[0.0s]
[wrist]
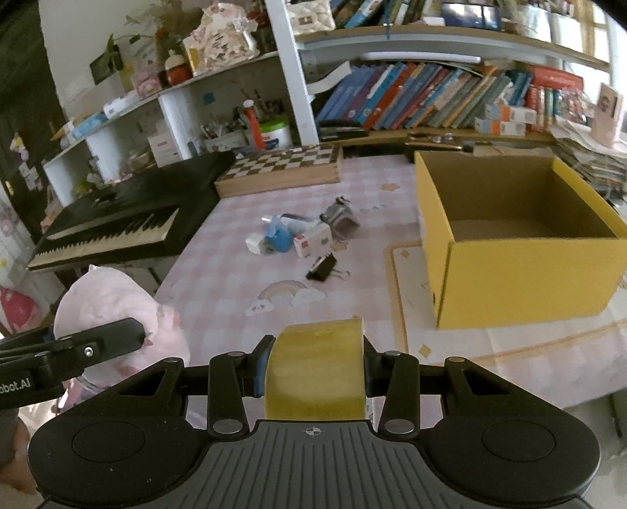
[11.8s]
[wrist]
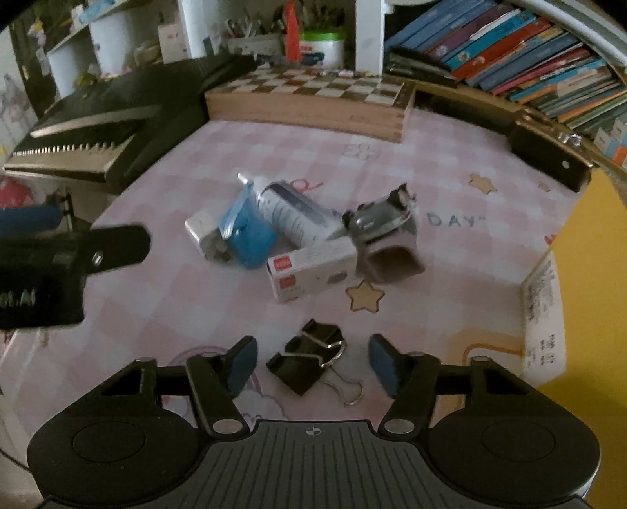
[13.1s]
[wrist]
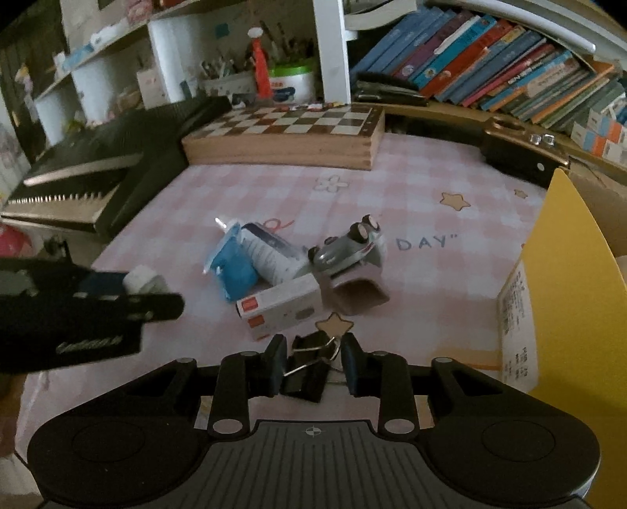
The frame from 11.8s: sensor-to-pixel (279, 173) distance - 28.3 centimeters.
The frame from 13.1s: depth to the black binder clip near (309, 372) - 16.9 centimeters.
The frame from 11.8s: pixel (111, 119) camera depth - 40.7 centimeters.
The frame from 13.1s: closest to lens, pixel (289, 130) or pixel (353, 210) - Pixel (353, 210).
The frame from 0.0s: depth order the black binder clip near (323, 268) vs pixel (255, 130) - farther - Pixel (255, 130).
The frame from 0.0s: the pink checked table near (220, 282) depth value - 42.3 centimeters.
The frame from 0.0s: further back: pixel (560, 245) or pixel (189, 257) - Pixel (189, 257).
